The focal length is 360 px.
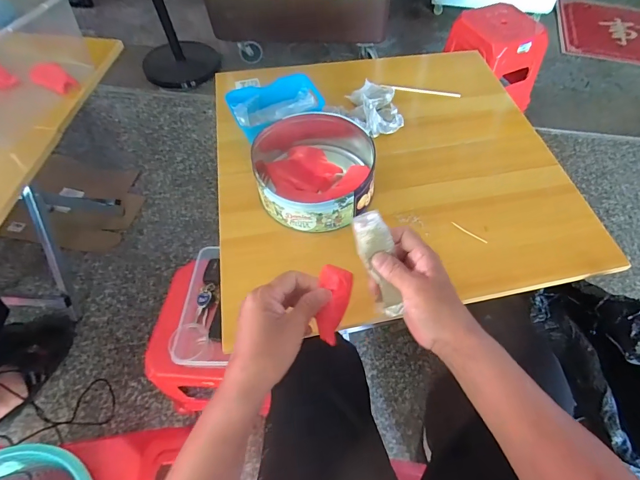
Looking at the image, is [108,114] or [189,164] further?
[108,114]

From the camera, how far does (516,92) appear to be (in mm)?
1366

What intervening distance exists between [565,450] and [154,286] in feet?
3.52

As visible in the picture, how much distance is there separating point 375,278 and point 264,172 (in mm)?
339

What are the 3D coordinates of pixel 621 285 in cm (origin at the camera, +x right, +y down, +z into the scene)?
(94.2, 14.2, 102.6)

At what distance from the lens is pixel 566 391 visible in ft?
1.46

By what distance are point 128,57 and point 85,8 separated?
1.581 ft

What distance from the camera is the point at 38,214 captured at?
89.9 centimetres

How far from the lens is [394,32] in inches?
78.54

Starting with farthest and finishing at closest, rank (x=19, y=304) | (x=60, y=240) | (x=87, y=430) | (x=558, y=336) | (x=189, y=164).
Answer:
(x=189, y=164)
(x=60, y=240)
(x=19, y=304)
(x=87, y=430)
(x=558, y=336)

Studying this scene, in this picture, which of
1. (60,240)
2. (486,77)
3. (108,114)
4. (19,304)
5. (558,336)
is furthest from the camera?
(108,114)

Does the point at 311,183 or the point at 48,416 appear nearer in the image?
the point at 311,183

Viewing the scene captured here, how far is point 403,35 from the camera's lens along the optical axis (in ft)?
6.55

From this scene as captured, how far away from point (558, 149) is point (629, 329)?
1.14 metres

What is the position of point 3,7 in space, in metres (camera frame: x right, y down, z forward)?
(-1.027, -0.763, 1.306)

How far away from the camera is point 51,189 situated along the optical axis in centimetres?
131.9

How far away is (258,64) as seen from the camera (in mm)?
1690

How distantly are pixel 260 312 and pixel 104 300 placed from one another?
0.94m

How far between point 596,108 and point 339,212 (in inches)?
61.85

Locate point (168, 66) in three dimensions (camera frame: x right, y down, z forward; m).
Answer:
(-0.628, -0.728, 1.597)

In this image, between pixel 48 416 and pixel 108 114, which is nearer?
pixel 48 416

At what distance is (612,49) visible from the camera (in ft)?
5.93

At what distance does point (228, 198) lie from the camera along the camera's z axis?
59.7cm
